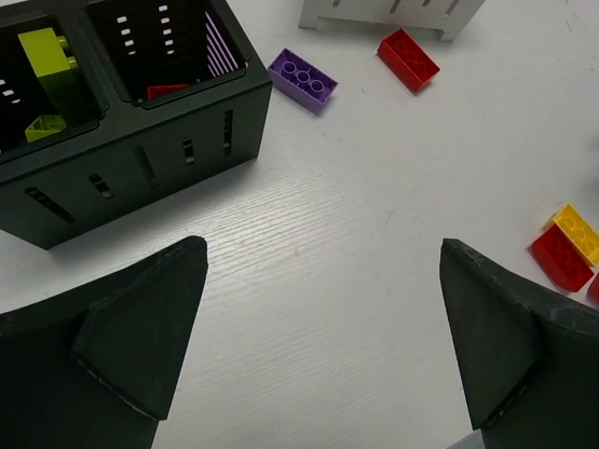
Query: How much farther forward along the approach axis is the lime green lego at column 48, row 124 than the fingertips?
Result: 6.3 inches
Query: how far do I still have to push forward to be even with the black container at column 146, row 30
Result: 8.2 inches
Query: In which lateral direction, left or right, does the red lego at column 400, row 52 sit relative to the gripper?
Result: right
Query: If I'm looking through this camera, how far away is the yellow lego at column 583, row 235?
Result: 17.2 inches
